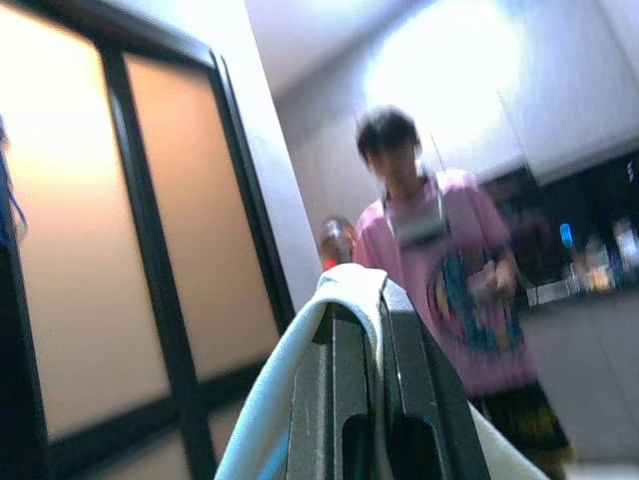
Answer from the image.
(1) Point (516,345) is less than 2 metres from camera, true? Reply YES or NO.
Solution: YES
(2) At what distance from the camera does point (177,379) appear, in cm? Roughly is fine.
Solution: Approximately 90 centimetres.
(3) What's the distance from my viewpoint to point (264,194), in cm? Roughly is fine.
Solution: Somewhere near 127 centimetres.
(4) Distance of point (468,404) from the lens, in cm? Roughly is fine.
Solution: 7 centimetres from the camera.
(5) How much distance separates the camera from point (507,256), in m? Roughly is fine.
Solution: 1.23 metres or so.
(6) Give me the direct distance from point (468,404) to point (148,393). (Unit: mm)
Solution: Straight line: 919 millimetres.
